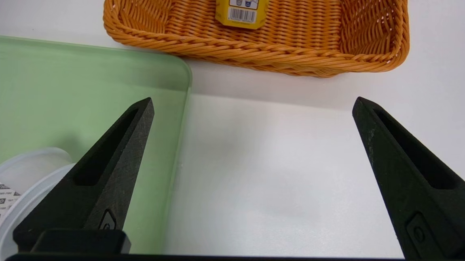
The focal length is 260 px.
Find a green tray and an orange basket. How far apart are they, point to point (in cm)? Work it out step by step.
Green tray: pixel (54, 89), depth ≈ 32.3 cm
Orange basket: pixel (334, 31), depth ≈ 33.7 cm
Gap in the image plane ≈ 36.1 cm
Depth gap = 33.7 − 32.3 = 1.4 cm
Total distance = √(gap in the image plane² + depth gap²) = √(36.1² + 1.4²) = 36.1 cm
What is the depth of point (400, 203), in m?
0.082
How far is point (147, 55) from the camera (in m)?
0.333
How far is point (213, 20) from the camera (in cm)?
34.4
